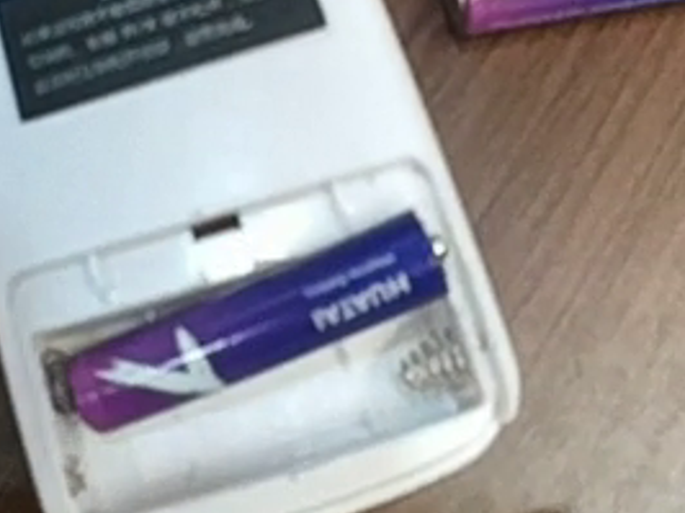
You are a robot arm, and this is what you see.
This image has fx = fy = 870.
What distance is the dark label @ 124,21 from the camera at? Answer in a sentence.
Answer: The dark label @ 124,21 is at a depth of 9.9 centimeters.
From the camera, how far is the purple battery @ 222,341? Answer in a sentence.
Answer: The distance between the lens and the purple battery @ 222,341 is 8.9 centimeters.
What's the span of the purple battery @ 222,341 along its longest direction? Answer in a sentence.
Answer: Taking its longest dimension, the purple battery @ 222,341 measures about 4.4 centimeters.
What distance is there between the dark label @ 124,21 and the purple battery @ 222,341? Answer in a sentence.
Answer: The purple battery @ 222,341 lies at a distance from the dark label @ 124,21 of about 3.8 centimeters.
